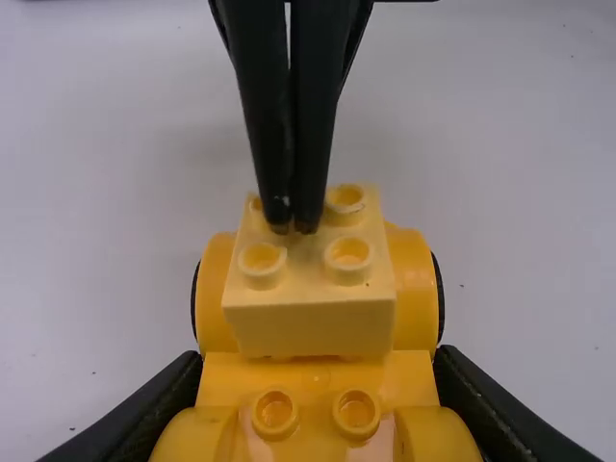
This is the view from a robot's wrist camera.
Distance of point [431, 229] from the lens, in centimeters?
13.5 centimeters
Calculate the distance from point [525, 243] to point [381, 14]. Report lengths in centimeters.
21.3 centimeters
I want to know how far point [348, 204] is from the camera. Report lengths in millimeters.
86 millimeters
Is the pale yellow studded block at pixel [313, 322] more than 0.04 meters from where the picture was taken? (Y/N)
Y
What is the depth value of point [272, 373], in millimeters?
81 millimeters
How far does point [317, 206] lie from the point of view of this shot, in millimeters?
70 millimeters
